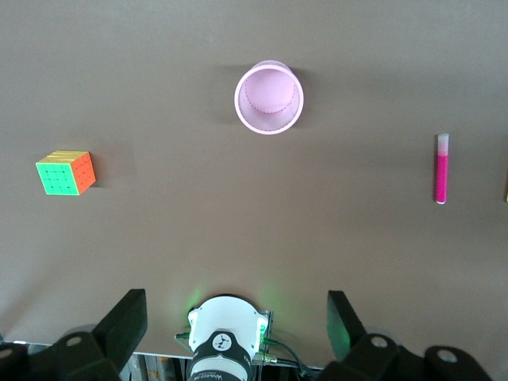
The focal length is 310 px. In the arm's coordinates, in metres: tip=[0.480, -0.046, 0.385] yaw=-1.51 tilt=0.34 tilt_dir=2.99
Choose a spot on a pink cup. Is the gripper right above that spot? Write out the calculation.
Pink cup: pixel (268, 94)
Spot straight below the gripper: (266, 136)
Error right in the image ~ 0.004 m
Error up in the image ~ 0.070 m
Image right, in the arm's axes = (cos(yaw), sin(yaw)) = (cos(-1.51), sin(-1.51)) = (0.061, -0.998)
Image up, in the arm's axes = (-sin(yaw), cos(yaw)) = (0.998, 0.061)
Move = error right * image right + error up * image up = 0.004 * (0.061, -0.998) + 0.070 * (0.998, 0.061) = (0.070, 0.000) m
Target = tip + move = (0.480, -0.046) + (0.070, 0.000) = (0.550, -0.046) m
Length of the move = sqrt(0.070**2 + 0.000**2) = 0.070 m
Lined up (within 0.02 m)? 0.070 >= 0.02, so no
